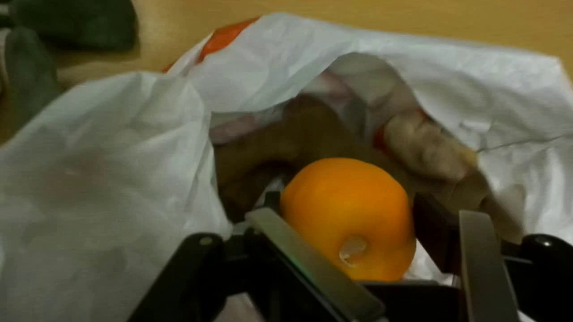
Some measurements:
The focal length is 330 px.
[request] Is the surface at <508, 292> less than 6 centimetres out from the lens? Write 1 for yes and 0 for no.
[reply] 0
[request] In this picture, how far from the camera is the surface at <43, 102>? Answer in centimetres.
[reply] approximately 20.3 centimetres
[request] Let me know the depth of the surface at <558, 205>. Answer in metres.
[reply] approximately 0.217 metres
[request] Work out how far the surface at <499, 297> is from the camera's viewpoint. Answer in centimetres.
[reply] approximately 7.9 centimetres
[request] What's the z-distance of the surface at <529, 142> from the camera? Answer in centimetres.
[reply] approximately 22.6 centimetres
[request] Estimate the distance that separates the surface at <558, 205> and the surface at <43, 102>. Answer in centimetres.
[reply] approximately 33.6 centimetres
